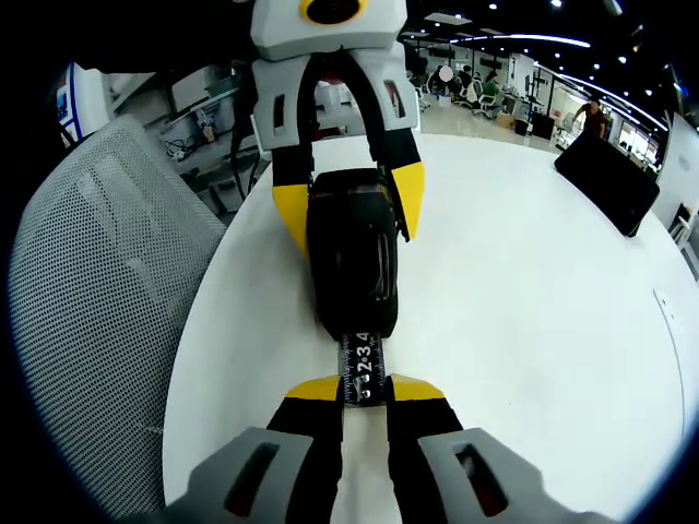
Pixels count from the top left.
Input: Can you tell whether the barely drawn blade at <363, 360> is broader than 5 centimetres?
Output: No.
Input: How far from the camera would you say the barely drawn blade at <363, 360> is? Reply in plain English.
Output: The camera is separated from the barely drawn blade at <363, 360> by 121 millimetres.
